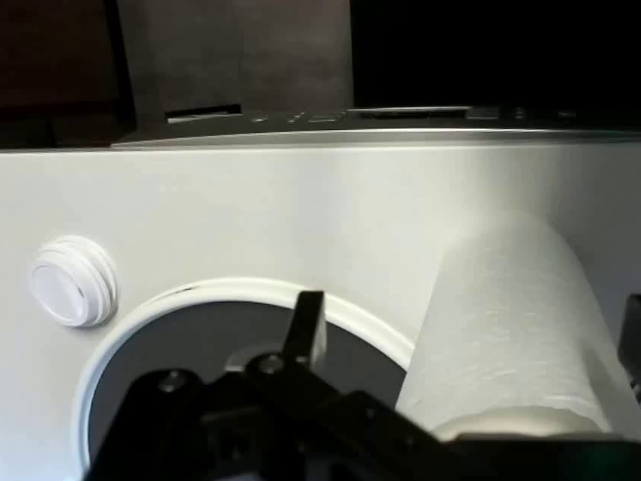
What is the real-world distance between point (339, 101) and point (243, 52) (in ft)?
0.885

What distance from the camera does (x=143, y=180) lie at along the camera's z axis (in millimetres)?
524

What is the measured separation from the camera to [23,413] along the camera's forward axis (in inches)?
25.89

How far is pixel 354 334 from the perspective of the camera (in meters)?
0.476

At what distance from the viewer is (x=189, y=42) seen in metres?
1.434

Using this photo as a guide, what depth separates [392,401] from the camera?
0.484 meters

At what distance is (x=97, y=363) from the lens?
0.571 meters

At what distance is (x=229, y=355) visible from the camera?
52.5 cm

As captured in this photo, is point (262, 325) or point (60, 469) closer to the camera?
point (262, 325)

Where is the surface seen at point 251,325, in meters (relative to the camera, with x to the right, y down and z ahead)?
(-0.061, 0.077, 0.508)

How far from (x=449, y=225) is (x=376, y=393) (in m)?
0.165

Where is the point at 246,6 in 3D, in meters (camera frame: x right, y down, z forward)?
(-0.175, -0.562, 1.366)

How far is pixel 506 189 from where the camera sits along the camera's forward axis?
0.421m

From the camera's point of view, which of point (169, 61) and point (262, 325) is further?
point (169, 61)

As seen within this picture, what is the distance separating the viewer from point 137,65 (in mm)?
1494

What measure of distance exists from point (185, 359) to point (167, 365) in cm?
2.2

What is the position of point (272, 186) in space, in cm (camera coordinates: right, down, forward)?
(-4.1, -4.6, 48.4)

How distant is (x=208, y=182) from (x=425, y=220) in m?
0.196

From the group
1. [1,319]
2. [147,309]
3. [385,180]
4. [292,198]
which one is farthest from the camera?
[1,319]

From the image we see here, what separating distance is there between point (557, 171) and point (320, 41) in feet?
3.377

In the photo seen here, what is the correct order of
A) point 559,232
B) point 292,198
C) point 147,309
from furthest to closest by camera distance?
point 147,309, point 292,198, point 559,232

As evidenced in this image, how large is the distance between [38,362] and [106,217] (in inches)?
7.97

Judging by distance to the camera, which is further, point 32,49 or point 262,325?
point 32,49
